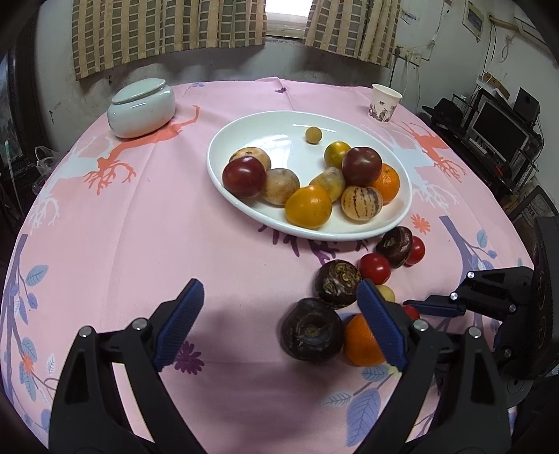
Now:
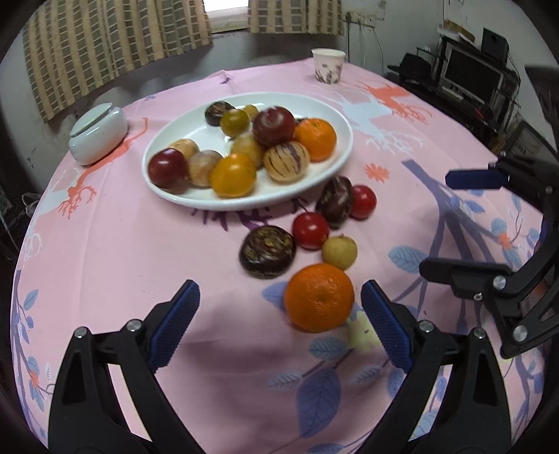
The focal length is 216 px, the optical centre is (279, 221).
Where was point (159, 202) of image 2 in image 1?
[218, 205]
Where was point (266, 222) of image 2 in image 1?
[334, 255]
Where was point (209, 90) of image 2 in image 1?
[263, 95]
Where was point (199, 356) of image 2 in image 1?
[262, 376]
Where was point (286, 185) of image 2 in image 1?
[356, 224]
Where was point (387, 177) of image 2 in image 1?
[428, 229]
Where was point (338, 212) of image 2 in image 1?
[399, 259]
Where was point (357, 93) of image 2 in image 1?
[404, 136]
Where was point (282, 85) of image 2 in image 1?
[337, 111]
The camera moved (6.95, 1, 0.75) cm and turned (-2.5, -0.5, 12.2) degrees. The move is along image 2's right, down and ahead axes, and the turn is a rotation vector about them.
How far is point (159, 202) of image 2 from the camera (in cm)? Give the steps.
Match in image 1: (218, 205)
Lens distortion: too large to triangulate
Depth ≈ 21.2 cm
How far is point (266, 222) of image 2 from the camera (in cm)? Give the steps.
Match in image 1: (334, 255)
Lens distortion: small
Corrected for the turn = (334, 255) rotated by (2.5, 0.5, -12.2) degrees = (341, 233)
Parallax in x = 341 − 266 = 75 px
Pixels from centre = 341 − 279 = 62 px
Depth = (focal length × move right − pixels from centre × move ahead) ÷ parallax = (216 × 6.95 − 62 × 0.75) ÷ 75 = (1501.2 − 46.5) ÷ 75 = 1454.7 ÷ 75 = 19.4 cm
